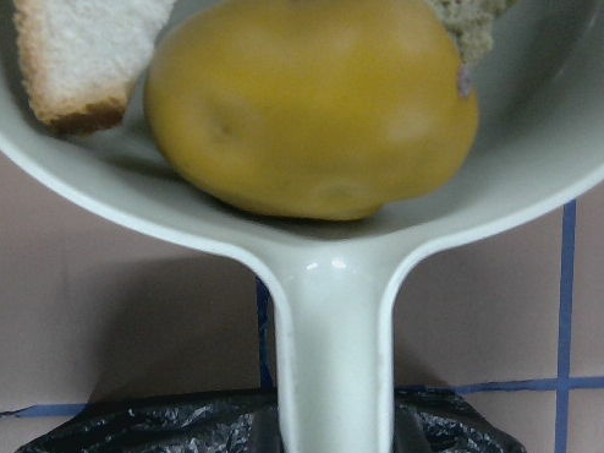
1. depth from camera for the surface at (69, 121)
In centimetres, please. Just the number.
15.0
2. How far off is the surface at (135, 60) from whoever took this picture? In centimetres, please. Just the number.
15.2
3. What's the camera's distance to the surface at (253, 63)? In centimetres, please. Just the number.
13.2
